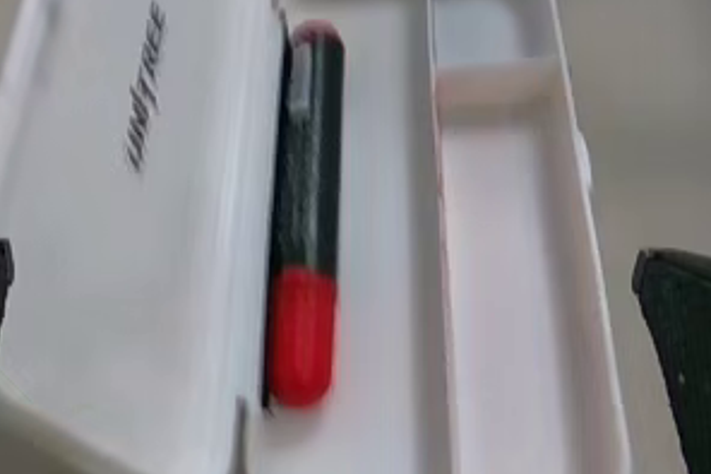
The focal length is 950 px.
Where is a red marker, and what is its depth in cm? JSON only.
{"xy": [306, 215], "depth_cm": 24.3}
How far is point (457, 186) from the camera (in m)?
0.251
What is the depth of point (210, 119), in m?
0.244
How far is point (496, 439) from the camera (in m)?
0.210
